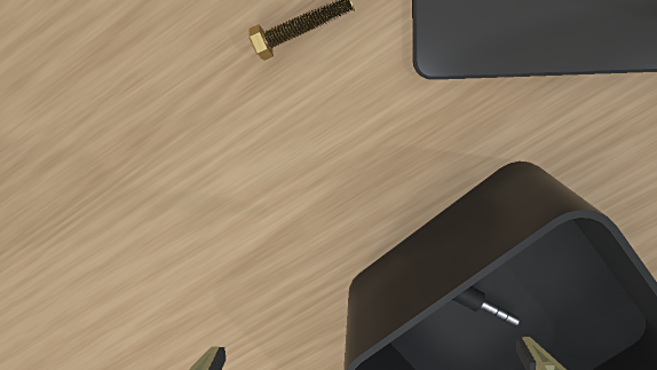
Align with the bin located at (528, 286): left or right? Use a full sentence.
Measured against the claw, the bin located at (528, 286) lies right.
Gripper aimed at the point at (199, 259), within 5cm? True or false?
false
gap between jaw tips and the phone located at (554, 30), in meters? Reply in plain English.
Straight-line range from the fingertips to the phone located at (554, 30): 0.191m.
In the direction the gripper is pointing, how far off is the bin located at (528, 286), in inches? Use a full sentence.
The approach-axis offset between the TCP and the bin located at (528, 286) is 4.8in.
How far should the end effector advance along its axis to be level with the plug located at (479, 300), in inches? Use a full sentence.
The along-axis distance from the fingertips to the plug located at (479, 300) works out to 4.4in.
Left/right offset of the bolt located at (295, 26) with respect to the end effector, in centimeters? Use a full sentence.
To line the gripper up with the bolt located at (295, 26), it needs to move 3.8cm to the left.
